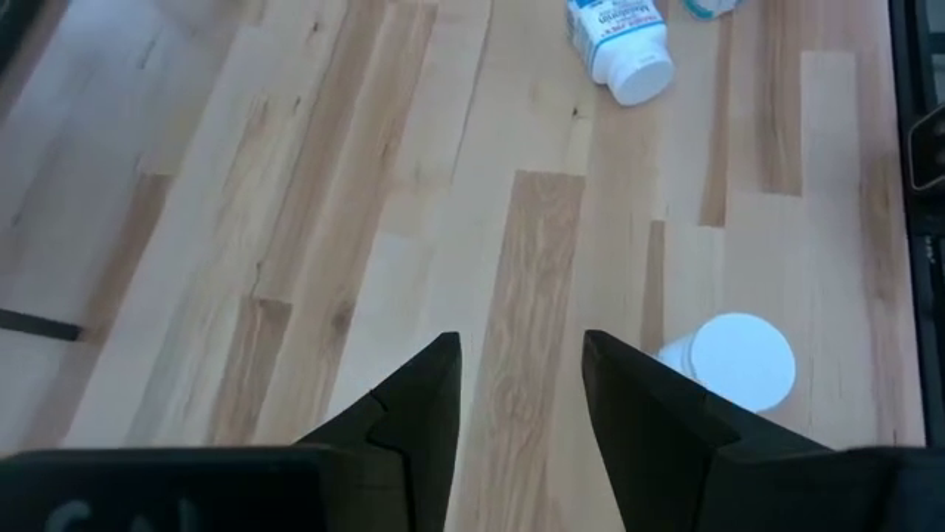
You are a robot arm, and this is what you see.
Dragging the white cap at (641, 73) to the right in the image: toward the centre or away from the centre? away from the centre
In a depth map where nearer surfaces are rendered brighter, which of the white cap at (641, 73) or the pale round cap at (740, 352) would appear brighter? the pale round cap
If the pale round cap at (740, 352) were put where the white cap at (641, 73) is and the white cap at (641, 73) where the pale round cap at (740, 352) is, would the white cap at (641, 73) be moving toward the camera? yes
